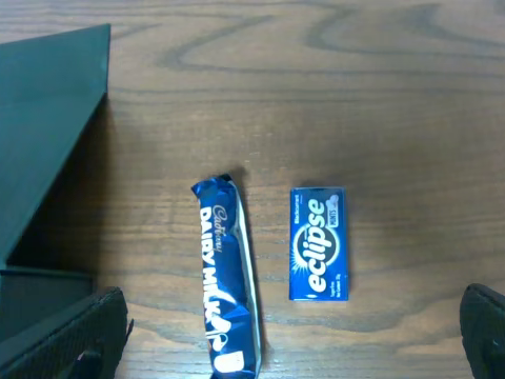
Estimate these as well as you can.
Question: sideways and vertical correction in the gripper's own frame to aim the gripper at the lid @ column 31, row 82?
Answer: Left 9.8 in / up 1.1 in.

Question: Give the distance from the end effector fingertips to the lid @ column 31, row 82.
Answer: 14.3 in.

